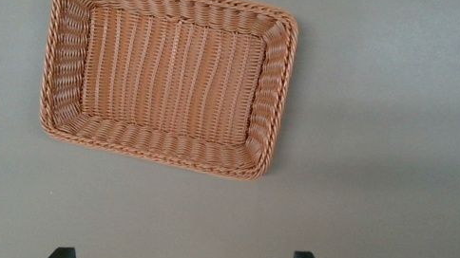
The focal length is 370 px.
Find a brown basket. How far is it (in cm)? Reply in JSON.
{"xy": [163, 73], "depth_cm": 57.2}
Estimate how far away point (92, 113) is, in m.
0.59
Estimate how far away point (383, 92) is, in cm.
55.8
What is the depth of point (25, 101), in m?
0.59
